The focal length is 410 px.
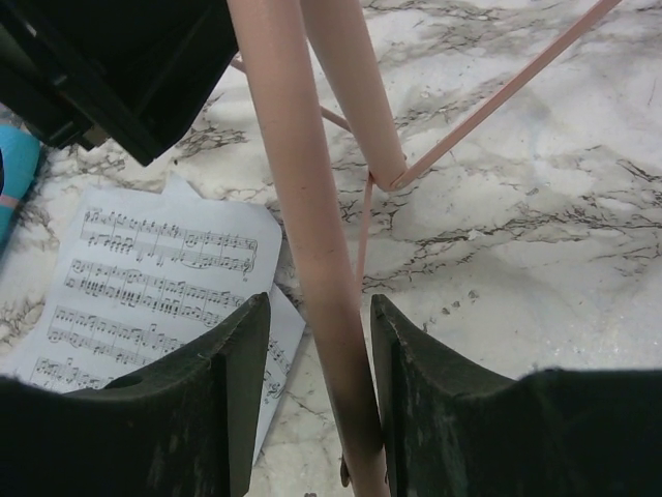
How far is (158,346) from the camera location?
293 mm

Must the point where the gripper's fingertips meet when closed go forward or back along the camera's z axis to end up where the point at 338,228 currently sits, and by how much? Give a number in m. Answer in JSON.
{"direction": "back", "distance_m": 0.046}

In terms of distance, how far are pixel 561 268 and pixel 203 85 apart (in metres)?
0.21

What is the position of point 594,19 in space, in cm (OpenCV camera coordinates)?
(16.8, -15.0, 25.9)

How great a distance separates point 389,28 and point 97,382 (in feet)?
1.15

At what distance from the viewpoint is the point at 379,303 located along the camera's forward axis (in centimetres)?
13.1

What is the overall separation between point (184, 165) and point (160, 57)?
21.1cm

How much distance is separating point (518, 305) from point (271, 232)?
0.16 m

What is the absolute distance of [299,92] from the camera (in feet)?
0.29

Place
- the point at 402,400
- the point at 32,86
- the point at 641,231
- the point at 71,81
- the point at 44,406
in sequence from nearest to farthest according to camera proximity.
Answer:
the point at 44,406 → the point at 402,400 → the point at 71,81 → the point at 32,86 → the point at 641,231

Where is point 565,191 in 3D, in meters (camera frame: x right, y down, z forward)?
(0.138, -0.036, 0.241)

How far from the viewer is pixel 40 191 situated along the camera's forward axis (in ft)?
1.26

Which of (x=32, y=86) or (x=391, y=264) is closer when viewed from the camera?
(x=32, y=86)

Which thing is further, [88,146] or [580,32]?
[580,32]

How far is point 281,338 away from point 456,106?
0.642 ft

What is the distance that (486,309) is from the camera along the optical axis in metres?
0.24

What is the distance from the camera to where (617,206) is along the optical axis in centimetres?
23.0

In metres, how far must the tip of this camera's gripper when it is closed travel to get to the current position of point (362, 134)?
0.08

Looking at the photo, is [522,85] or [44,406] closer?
[44,406]

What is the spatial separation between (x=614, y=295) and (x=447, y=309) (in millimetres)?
89

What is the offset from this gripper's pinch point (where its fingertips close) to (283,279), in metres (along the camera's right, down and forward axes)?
(-0.029, 0.000, 0.132)

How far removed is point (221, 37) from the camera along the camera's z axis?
153mm

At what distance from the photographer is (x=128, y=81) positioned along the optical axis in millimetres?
134

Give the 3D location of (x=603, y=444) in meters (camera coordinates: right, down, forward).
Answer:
(0.020, 0.015, 0.030)

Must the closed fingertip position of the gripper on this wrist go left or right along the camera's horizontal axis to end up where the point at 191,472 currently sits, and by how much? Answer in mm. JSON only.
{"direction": "left", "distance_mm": 20}

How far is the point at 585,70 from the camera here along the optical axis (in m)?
0.26

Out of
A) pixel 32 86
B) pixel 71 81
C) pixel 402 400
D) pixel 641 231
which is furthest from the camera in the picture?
pixel 641 231
